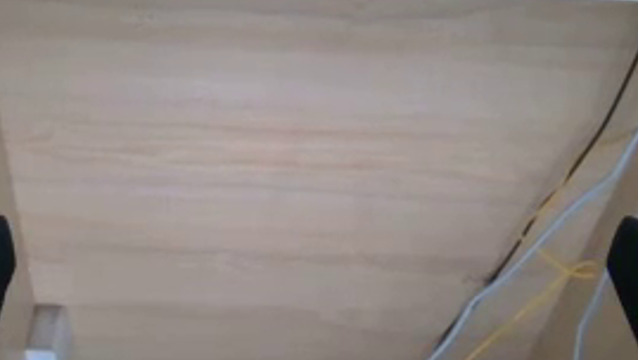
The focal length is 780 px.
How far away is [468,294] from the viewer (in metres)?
1.098

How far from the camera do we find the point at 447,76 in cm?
88.2

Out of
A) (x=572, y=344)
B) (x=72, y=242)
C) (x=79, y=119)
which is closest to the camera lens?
(x=79, y=119)

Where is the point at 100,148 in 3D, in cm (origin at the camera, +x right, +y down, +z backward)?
(-24.4, -3.4, -88.6)

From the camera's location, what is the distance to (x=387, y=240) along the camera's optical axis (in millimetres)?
1024

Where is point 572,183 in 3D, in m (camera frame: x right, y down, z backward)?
(0.303, 0.009, -0.975)

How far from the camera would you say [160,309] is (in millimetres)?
1057

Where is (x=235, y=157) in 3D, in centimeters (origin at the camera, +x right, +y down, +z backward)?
(-9.4, -2.2, -91.6)

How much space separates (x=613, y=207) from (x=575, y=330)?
18.3 centimetres

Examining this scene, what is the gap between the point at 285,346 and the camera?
3.724 feet

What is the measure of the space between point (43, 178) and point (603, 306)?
704 millimetres

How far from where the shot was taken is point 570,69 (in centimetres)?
88.8

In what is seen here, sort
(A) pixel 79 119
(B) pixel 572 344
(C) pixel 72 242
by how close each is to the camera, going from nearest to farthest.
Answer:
1. (A) pixel 79 119
2. (C) pixel 72 242
3. (B) pixel 572 344

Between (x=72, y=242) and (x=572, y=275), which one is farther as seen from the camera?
(x=572, y=275)

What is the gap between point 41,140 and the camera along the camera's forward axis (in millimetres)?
869

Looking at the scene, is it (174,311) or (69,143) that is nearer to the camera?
(69,143)

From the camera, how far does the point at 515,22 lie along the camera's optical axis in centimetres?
84.9

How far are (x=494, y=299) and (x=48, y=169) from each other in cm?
61.8

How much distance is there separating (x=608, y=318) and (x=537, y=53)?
357 millimetres

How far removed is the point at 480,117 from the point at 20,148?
0.515 metres

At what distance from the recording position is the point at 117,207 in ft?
3.086

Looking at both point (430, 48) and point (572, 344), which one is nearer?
point (430, 48)

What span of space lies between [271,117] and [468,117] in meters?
0.221
